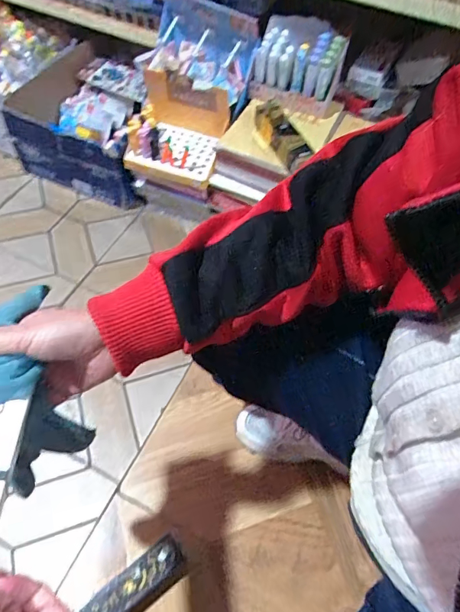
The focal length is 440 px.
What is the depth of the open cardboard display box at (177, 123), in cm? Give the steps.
Opposite edges: (185, 76), (160, 183)
Physical size ≈ 22.5 cm
Apparent size = sqrt((185 - 160)^2 + (183 - 76)^2) = 110 px
Distance from the camera = focal length * physical size / apparent size = 440 * 22.5 / 110 = 90.0 cm
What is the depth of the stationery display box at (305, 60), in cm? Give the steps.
Opposite edges: (312, 17), (285, 108)
Physical size ≈ 19.3 cm
Apparent size = sqrt((312 - 285)^2 + (108 - 17)^2) = 95 px
Distance from the camera = focal length * physical size / apparent size = 440 * 19.3 / 95 = 89.4 cm
